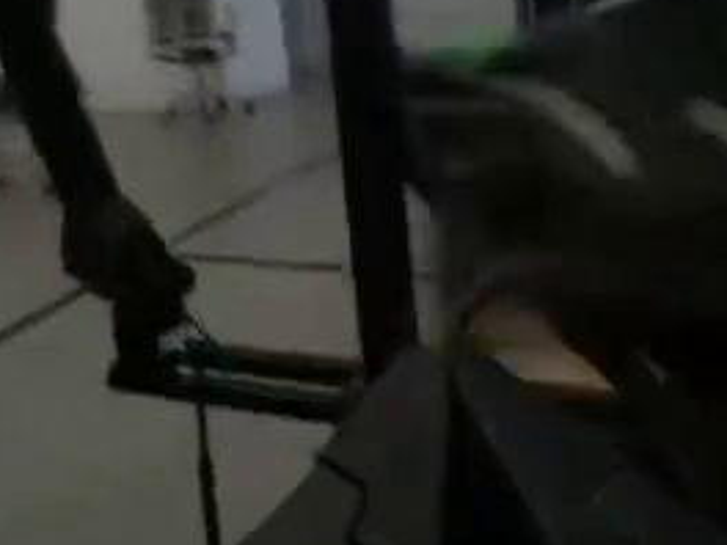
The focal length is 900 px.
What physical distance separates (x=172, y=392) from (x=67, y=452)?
1.371 metres

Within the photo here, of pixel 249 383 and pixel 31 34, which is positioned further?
pixel 249 383

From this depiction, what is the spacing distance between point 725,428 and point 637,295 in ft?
0.077

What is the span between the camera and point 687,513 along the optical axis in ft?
0.219

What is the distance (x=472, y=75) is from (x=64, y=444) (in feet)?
6.859

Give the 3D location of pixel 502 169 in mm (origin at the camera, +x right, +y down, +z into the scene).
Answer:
(19, -14, 122)

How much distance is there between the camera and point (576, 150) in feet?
0.400

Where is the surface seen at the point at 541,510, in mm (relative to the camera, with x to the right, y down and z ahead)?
(13, 18, 67)

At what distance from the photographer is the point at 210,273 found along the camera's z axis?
9.720 ft

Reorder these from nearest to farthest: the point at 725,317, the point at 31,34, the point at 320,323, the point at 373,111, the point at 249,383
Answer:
the point at 725,317
the point at 373,111
the point at 31,34
the point at 249,383
the point at 320,323

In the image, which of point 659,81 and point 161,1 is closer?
point 659,81

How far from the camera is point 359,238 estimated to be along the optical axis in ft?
2.077

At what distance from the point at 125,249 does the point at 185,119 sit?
181.54 inches

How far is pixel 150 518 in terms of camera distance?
1.757m

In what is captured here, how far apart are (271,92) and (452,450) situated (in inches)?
204.77

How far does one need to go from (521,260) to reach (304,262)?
2869 millimetres

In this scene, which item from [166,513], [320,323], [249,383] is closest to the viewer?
[249,383]

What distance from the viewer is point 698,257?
121mm

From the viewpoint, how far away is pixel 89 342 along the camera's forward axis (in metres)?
2.561

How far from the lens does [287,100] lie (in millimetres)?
5187

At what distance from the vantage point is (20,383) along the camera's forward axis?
2.354 metres

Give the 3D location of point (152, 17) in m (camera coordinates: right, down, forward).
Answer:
(-1.170, -1.412, 4.882)
